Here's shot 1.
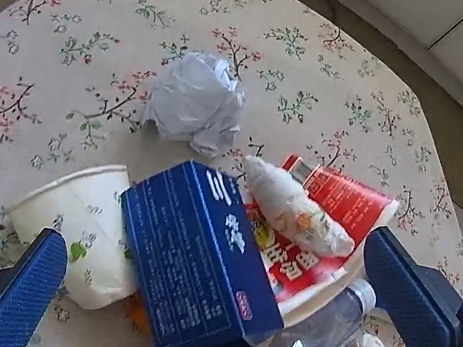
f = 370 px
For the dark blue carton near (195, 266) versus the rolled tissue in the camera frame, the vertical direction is down.
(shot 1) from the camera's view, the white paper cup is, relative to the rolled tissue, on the left.
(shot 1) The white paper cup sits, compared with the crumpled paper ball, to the left in the photo.
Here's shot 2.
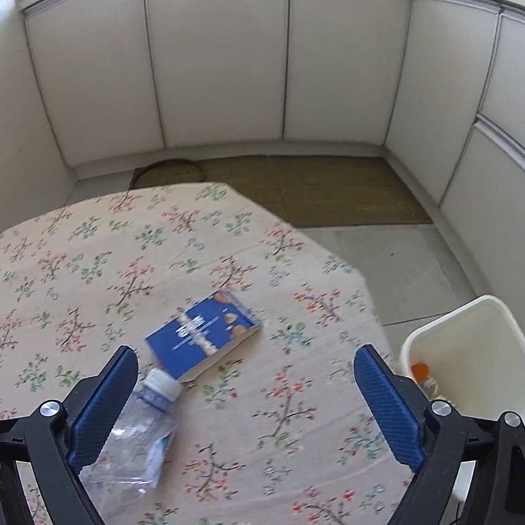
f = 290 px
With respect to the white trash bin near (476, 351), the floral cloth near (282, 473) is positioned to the left in the frame.
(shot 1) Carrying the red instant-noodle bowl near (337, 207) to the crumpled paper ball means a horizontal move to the left in the frame.
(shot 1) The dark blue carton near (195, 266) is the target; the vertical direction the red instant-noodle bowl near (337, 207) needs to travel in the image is down.
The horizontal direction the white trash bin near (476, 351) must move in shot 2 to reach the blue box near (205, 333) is left.
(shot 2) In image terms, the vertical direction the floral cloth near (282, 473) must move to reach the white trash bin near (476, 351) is up.
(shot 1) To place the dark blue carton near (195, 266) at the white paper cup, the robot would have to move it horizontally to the left in the image.
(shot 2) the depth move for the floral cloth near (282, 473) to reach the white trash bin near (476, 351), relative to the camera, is farther
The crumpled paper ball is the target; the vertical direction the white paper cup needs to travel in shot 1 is up.
